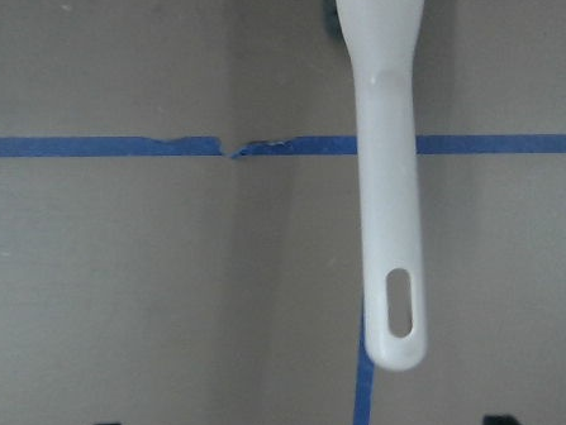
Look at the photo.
Not the pixel distance, the real one: how far is the spot at (x=313, y=376) from the spot at (x=334, y=347)? Reply in plain English.
The Euclidean distance from the spot at (x=313, y=376) to the spot at (x=334, y=347) measures 0.022 metres.
What is the true 3D distance from the spot at (x=220, y=351) to the spot at (x=166, y=414)? Reply in plain English.
The straight-line distance between the spot at (x=220, y=351) and the spot at (x=166, y=414) is 0.051 metres.
Looking at this photo, what's the depth of the spot at (x=334, y=347)? Reply in plain English.
The distance from the camera to the spot at (x=334, y=347) is 0.333 metres.
is the camera less than 0.1 metres away from the spot at (x=333, y=238)
True or false?
false
What's the distance to the spot at (x=56, y=414) from the camera position? Reply in plain English.
The camera sees the spot at (x=56, y=414) at a depth of 0.326 metres.
The spot at (x=166, y=414) is less than 0.5 metres from camera, true? True or false?
true
